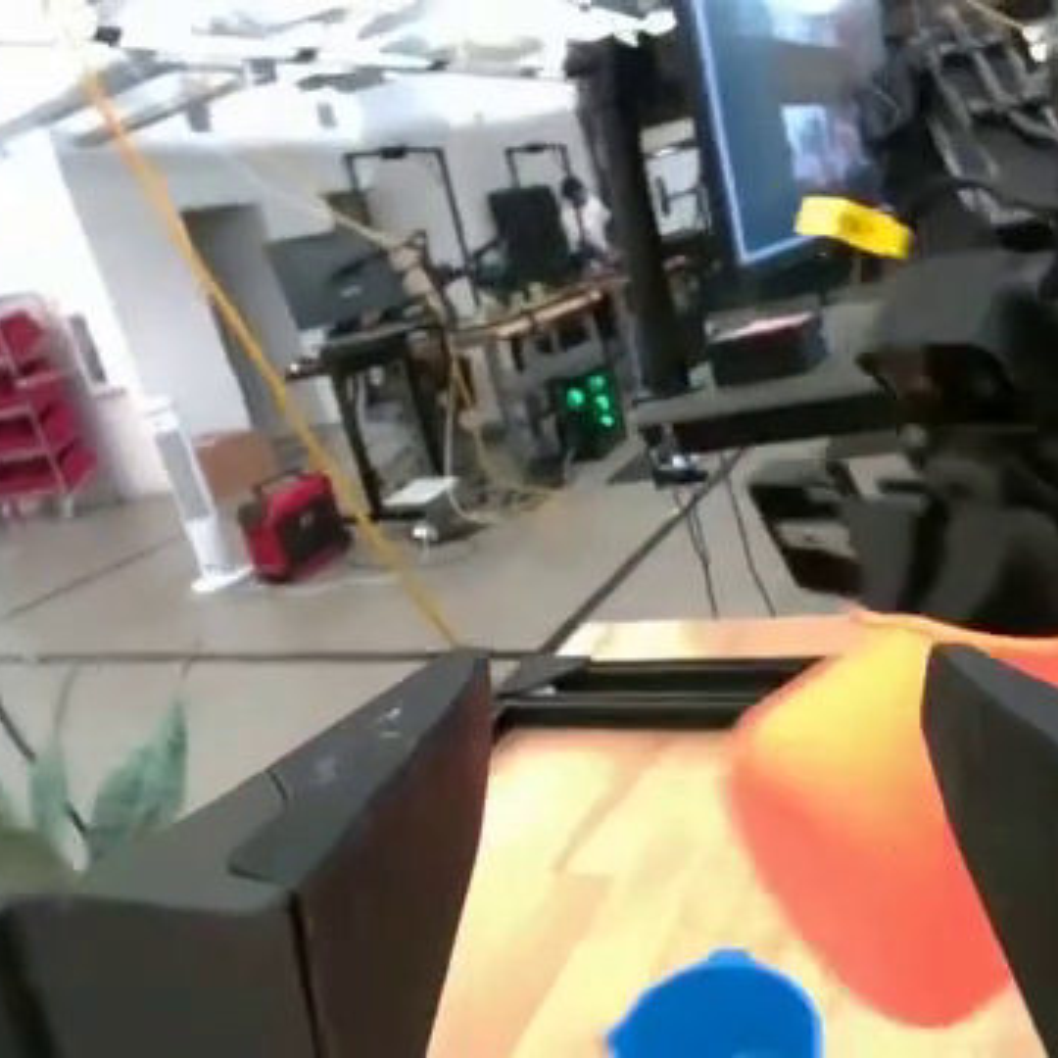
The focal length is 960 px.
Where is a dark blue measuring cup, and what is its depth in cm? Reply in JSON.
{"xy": [727, 1012], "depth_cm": 39.1}
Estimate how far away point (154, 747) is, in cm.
39.5
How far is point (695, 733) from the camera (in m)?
0.677
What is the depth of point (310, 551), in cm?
440.9
